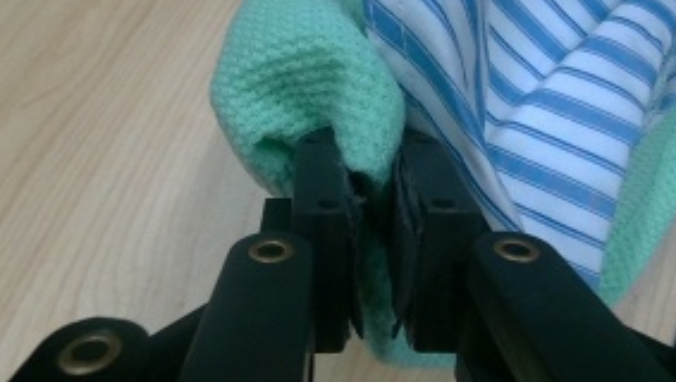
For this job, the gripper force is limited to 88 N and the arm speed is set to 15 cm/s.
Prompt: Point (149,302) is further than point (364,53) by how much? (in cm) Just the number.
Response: 8.4

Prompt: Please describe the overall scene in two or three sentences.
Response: A black gripper with two jaws extends over a light wood-grain surface. A mint-green textured fabric is pinched between the jaws, and a white fabric with blue stripes lies beside it.

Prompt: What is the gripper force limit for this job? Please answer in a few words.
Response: 88 N

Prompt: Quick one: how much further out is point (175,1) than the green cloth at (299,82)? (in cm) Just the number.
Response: 12.4

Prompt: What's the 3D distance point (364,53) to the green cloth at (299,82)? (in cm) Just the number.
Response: 1.3

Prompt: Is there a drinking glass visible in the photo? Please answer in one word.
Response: No

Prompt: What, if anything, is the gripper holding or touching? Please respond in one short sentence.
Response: The gripper is holding a piece of mint-green knitted fabric between its jaws.

